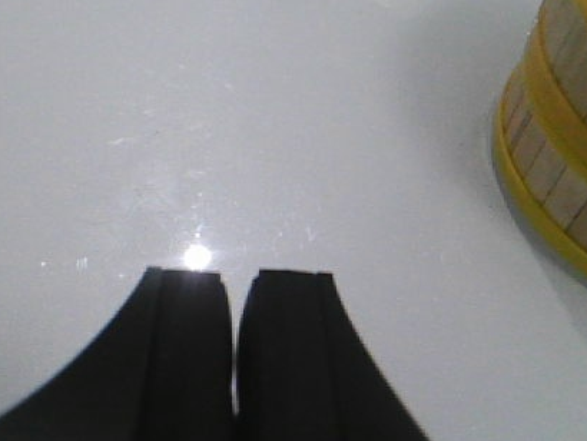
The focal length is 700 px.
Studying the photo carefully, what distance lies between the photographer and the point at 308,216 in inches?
15.28

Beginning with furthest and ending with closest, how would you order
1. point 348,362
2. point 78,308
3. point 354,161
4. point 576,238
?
point 354,161 > point 576,238 > point 78,308 > point 348,362

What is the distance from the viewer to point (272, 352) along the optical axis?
0.307 feet

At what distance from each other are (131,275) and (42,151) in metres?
0.100

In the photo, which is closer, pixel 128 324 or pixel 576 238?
pixel 128 324

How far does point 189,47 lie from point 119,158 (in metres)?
0.103

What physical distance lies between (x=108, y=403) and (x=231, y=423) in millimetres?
14

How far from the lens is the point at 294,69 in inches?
17.83

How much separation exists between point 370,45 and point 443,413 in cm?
24.8

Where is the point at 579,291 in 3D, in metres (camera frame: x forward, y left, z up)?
(0.379, -0.145, -0.035)

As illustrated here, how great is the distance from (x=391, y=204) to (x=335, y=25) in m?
0.153

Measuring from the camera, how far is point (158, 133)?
0.410 metres

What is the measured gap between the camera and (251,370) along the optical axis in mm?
92

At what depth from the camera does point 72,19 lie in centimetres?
46.1

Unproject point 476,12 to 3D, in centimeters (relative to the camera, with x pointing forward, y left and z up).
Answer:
(50.2, -12.9, 14.8)

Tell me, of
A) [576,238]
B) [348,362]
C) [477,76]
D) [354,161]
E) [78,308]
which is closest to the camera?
[348,362]

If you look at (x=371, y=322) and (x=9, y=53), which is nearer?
(x=371, y=322)

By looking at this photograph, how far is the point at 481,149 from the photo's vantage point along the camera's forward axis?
16.85 inches

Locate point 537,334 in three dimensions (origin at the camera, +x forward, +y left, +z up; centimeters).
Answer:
(36.2, -11.9, -5.5)

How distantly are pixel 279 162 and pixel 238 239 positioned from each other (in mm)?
59

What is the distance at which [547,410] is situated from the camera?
1.118 ft

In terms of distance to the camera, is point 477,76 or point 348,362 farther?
point 477,76

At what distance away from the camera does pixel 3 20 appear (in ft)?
1.492
